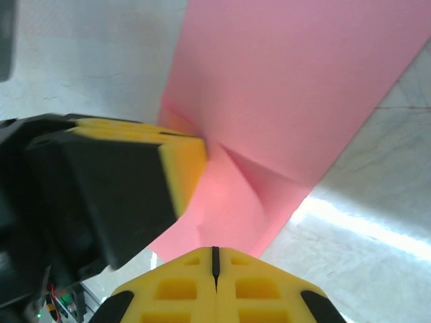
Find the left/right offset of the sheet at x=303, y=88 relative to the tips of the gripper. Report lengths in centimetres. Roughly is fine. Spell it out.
Three centimetres right.
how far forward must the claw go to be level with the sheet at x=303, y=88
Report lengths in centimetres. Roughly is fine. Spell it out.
Four centimetres.
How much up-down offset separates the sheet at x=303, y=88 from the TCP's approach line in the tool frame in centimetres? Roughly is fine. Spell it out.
Five centimetres up.
